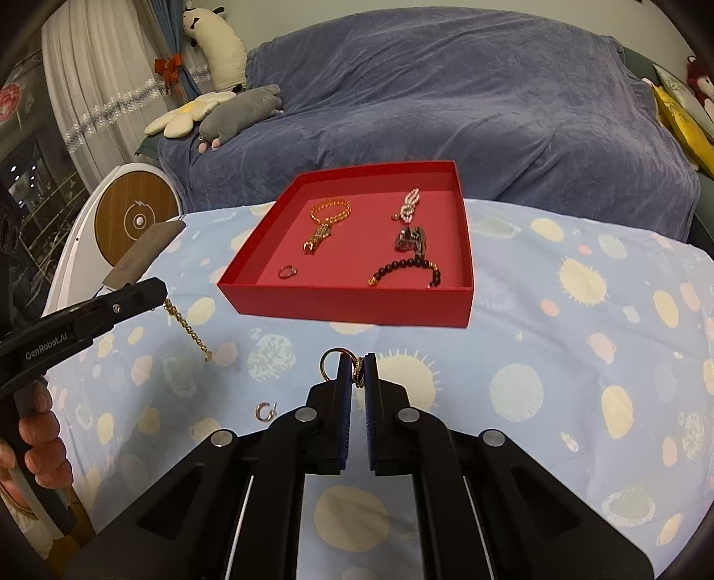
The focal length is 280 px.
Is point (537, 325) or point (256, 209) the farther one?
point (256, 209)

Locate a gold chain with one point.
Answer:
(188, 329)

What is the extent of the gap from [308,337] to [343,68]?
123.0cm

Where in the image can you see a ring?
(331, 362)

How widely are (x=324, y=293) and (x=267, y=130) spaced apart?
38.18 inches

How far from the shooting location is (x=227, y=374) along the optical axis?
236 millimetres

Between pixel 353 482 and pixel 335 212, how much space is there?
33.7 centimetres

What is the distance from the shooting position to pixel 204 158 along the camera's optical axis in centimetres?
96.7

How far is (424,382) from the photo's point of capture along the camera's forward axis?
0.654 feet

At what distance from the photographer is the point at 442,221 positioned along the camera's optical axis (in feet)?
1.059

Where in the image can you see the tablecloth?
(558, 357)

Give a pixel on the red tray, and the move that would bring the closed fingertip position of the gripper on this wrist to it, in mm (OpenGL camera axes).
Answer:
(348, 304), offset (-8, 25, -98)

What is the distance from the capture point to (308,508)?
5.75 inches

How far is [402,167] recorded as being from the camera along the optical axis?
360 mm

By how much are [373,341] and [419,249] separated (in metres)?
0.114

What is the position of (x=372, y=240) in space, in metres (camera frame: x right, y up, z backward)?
(0.018, 0.060, -0.327)

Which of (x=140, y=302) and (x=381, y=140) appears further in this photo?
(x=381, y=140)

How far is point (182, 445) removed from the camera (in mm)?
188

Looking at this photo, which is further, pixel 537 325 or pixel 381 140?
pixel 381 140

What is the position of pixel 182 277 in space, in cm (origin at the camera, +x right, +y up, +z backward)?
(-27.3, 1.9, -36.6)

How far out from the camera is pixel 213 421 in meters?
0.203
